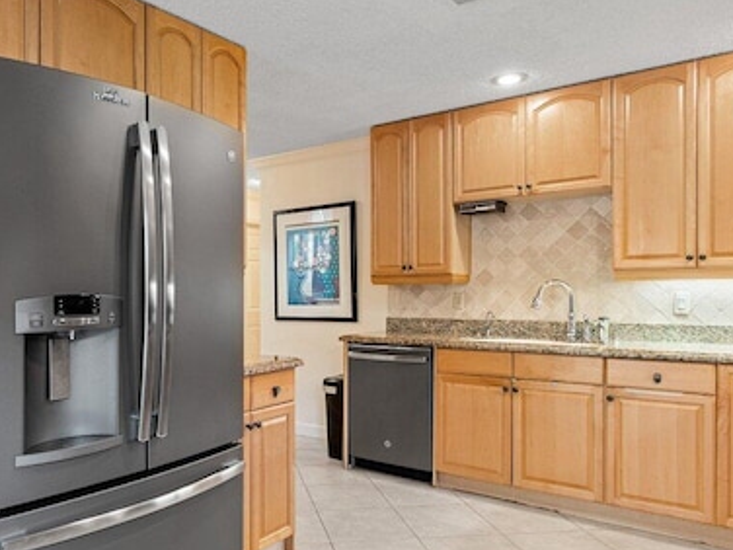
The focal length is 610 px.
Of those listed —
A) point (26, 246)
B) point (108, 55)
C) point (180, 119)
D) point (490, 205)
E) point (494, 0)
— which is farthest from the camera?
point (490, 205)

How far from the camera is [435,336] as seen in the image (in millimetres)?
4391

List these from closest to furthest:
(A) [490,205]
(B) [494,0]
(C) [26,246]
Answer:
(C) [26,246], (B) [494,0], (A) [490,205]

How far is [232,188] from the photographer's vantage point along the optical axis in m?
2.02

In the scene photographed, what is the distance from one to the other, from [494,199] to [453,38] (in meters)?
1.26

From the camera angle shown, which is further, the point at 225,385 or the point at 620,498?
the point at 620,498

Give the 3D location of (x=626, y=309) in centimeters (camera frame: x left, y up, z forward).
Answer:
(-151, -21, 390)

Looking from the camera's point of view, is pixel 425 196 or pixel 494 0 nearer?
pixel 494 0

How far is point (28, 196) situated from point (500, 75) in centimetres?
277

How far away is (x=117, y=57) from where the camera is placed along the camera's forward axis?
7.39 feet

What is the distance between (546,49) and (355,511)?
2.60 meters

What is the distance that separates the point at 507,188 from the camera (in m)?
3.93

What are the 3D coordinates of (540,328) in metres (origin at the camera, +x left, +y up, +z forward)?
(-1.09, -0.35, 4.14)

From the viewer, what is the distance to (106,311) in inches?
59.9

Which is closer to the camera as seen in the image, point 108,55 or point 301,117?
point 108,55

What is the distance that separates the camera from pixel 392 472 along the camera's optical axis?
4141 mm

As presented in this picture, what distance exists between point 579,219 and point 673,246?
0.67 meters

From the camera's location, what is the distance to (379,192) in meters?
4.42

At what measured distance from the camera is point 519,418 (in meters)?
3.64

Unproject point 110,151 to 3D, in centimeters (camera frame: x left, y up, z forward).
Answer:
(68, 33, 156)

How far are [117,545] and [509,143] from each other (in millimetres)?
3214

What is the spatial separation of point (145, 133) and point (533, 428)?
2.79 meters

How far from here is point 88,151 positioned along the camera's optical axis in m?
1.51
